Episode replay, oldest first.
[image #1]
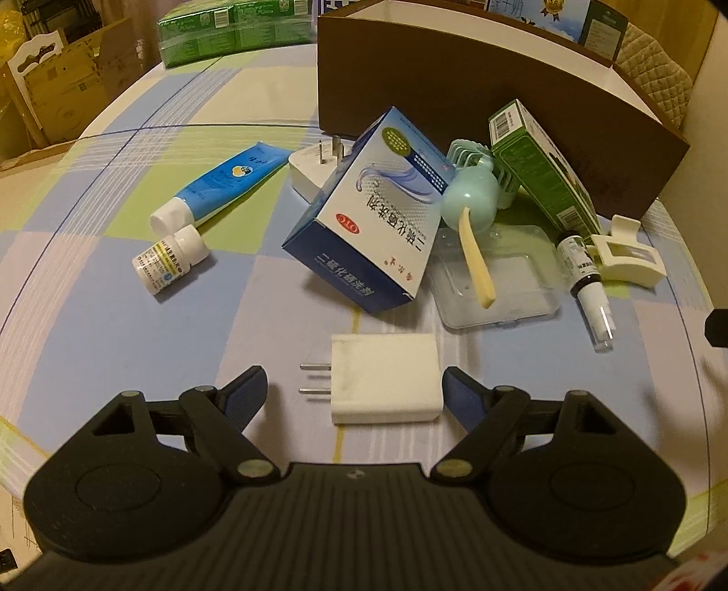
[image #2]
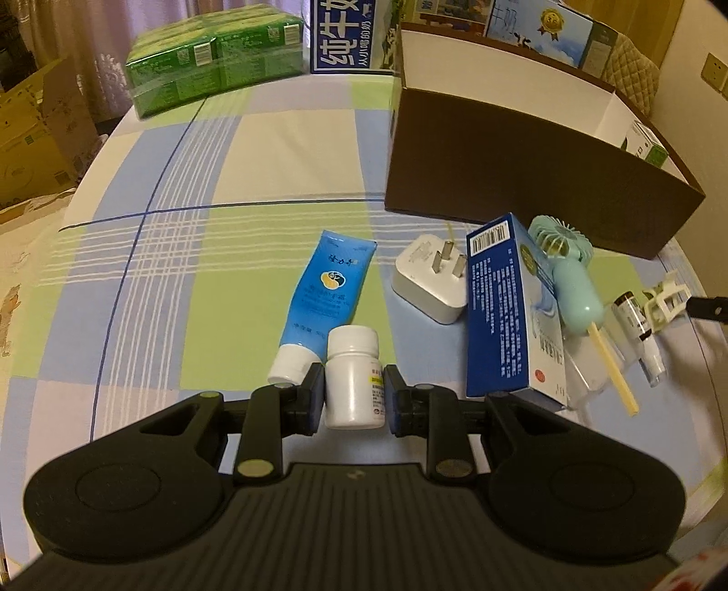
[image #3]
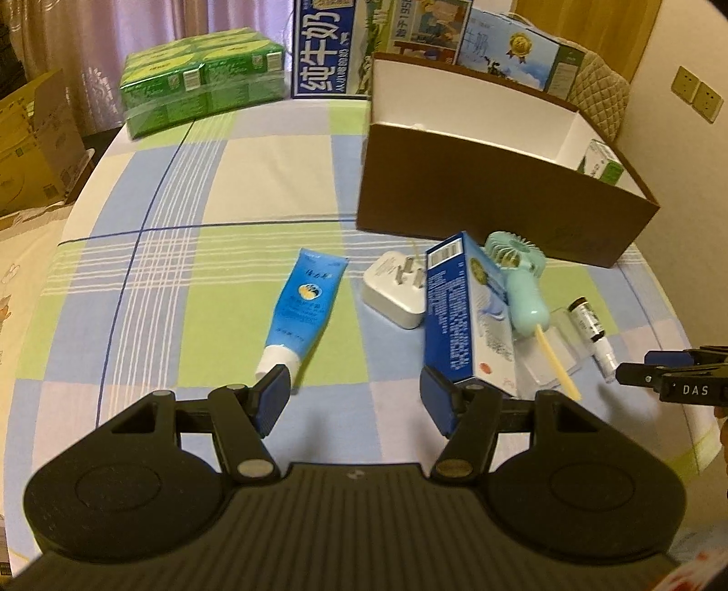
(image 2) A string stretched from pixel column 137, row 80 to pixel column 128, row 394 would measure 403 mm.
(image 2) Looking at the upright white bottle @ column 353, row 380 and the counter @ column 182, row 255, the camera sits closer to the upright white bottle.
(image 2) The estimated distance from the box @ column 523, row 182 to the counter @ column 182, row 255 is 292 mm.
